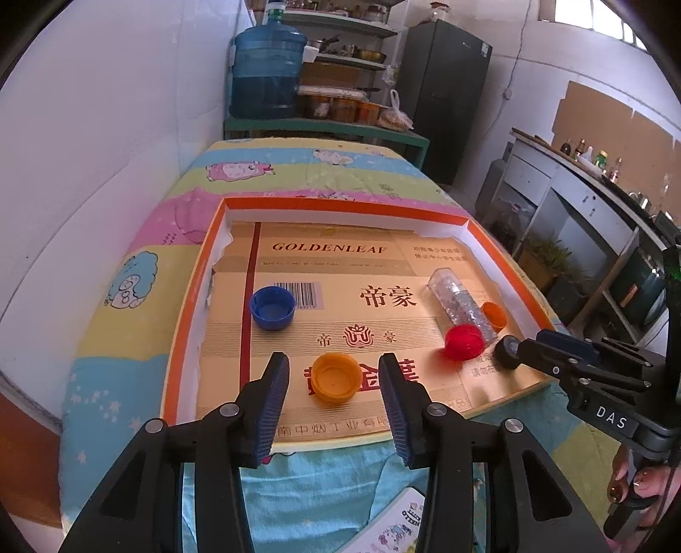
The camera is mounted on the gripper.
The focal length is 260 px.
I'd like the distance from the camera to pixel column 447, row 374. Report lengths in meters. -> 0.173 meters
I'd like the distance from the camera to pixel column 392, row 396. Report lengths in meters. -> 0.091 meters
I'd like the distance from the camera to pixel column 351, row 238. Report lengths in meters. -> 0.275 meters
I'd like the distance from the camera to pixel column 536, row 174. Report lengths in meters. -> 0.947 meters
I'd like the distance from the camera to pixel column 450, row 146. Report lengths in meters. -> 1.824 meters
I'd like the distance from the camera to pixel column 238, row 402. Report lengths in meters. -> 0.081 meters
